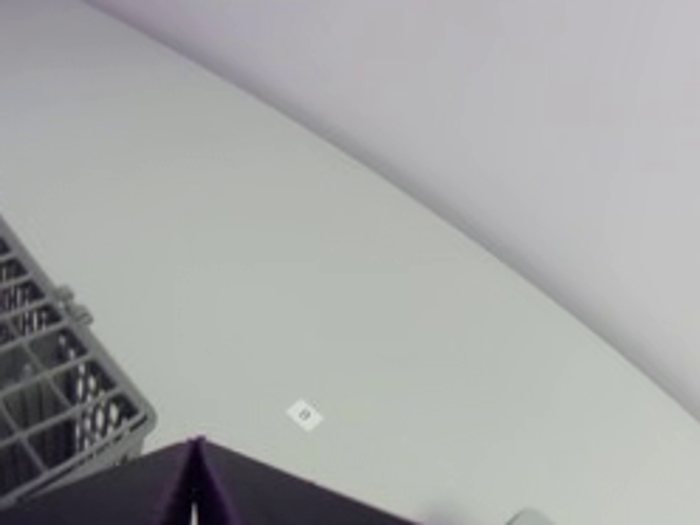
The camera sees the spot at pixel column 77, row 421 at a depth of 18.0cm.
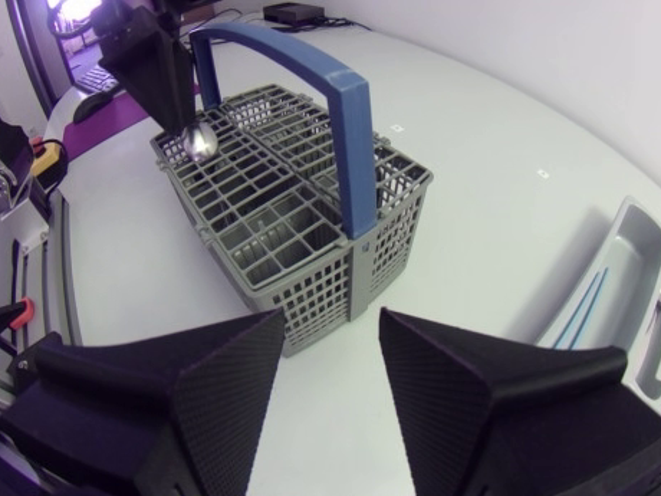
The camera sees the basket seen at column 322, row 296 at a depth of 21.7cm.
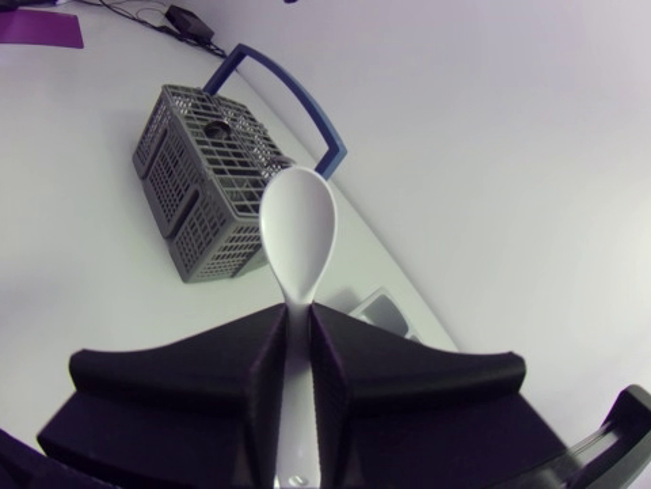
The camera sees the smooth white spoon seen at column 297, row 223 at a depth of 10.3cm.
